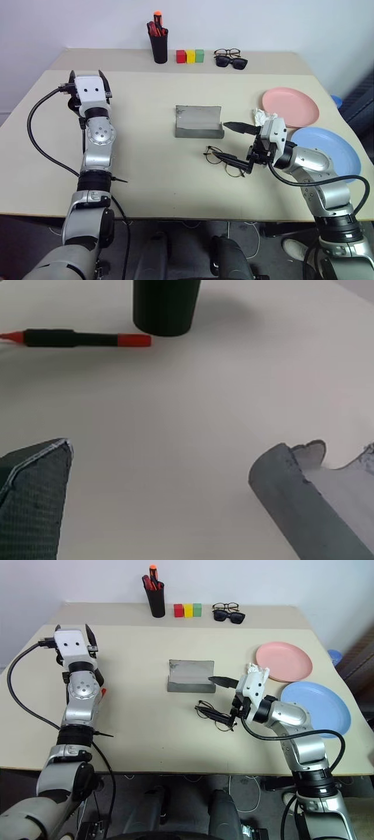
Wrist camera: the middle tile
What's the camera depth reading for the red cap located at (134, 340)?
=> About 16.4 inches
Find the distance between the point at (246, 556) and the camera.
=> About 9.6 inches
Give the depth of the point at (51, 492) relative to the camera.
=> About 3.4 inches
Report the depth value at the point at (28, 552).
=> About 2.9 inches
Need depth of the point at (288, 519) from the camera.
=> About 9.8 inches
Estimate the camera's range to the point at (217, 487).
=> About 11.2 inches
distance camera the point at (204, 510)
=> About 10.5 inches
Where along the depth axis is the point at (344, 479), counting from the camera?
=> About 12.0 inches
